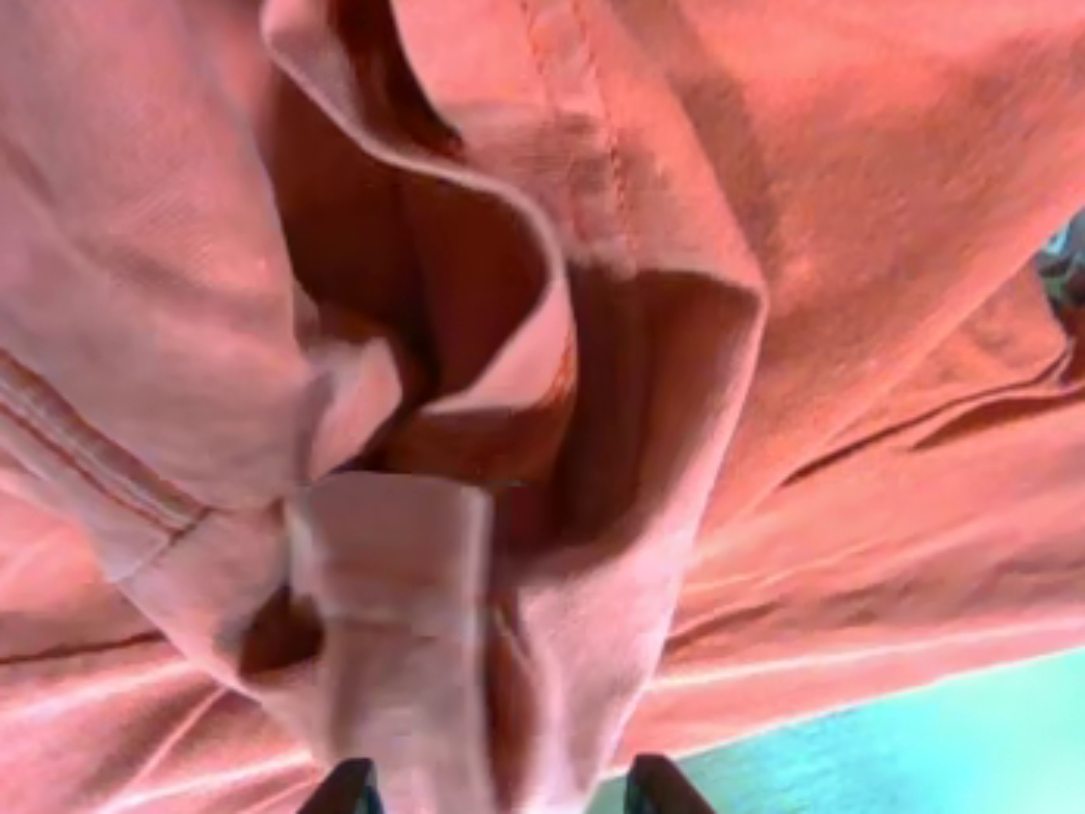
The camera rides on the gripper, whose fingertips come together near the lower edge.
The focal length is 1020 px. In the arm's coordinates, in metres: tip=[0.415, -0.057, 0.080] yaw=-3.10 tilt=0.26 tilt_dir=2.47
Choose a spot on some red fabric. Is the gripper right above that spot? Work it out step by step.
Red fabric: at (341, 294)
Going straight down, the gripper lands at: (448, 542)
Offset right in the image ≈ -0.010 m
Offset up in the image ≈ 0.020 m
Image right, in the arm's axes = (cos(yaw), sin(yaw)) = (cos(-3.10), sin(-3.10)) = (-0.999, -0.042)
Image up, in the arm's axes = (-sin(yaw), cos(yaw)) = (0.042, -0.999)
Move = offset right × image right + offset up × image up = -0.010 × (-0.999, -0.042) + 0.020 × (0.042, -0.999) = (0.011, -0.020) m
New position = tip + move = (0.415, -0.057) + (0.011, -0.020) = (0.426, -0.077) m
Distance to move = √(0.011² + (-0.020)²) = 0.023 m
Lined up (within 0.02 m)? 0.023 ≥ 0.02, so no
